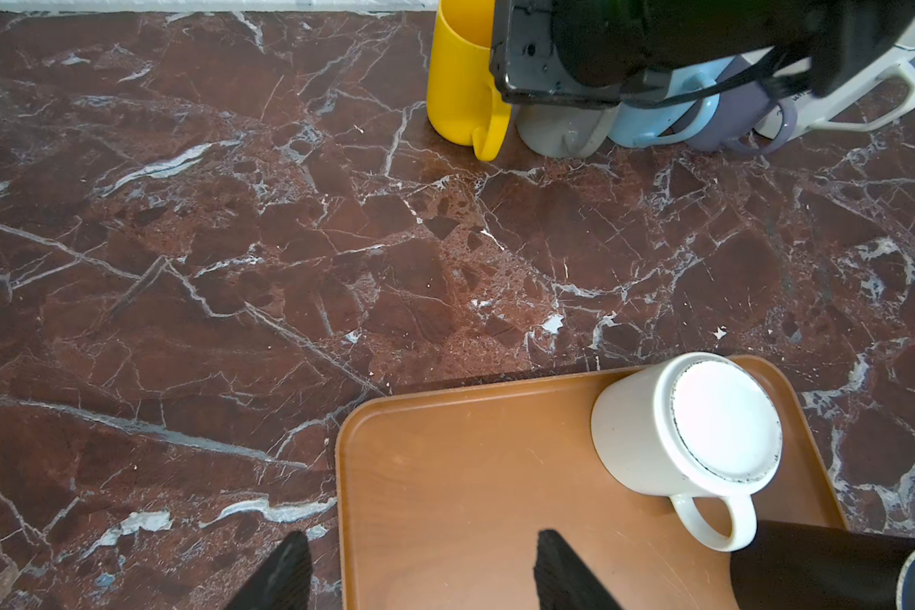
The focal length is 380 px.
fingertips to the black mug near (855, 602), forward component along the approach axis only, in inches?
about 2.4 in
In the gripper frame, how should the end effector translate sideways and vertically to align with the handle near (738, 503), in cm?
19.1 cm to the right, then 9.7 cm down
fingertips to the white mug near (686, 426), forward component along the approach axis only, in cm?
about 11.8 cm
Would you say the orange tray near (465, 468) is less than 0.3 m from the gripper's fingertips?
yes
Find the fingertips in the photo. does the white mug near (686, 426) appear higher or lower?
higher
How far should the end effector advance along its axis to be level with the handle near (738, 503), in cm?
about 9.7 cm
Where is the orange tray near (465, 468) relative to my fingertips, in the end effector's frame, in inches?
1.3 in to the right, then 4.9 in down, then 6.0 in forward
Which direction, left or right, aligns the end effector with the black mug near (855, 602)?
right
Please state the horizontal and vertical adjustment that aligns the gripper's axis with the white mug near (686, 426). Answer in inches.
6.3 in to the right, then 2.3 in down
